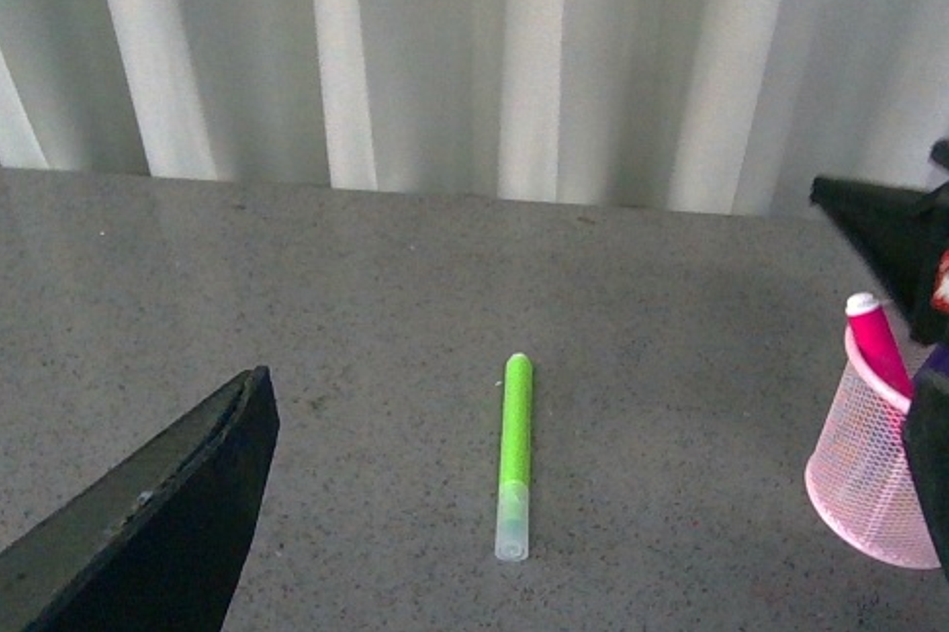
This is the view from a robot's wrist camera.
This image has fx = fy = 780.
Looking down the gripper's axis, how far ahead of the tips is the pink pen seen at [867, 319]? 221 mm.
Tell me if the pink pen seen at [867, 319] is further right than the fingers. Yes.
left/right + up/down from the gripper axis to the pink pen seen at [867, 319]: Right by 160 mm; down by 148 mm.
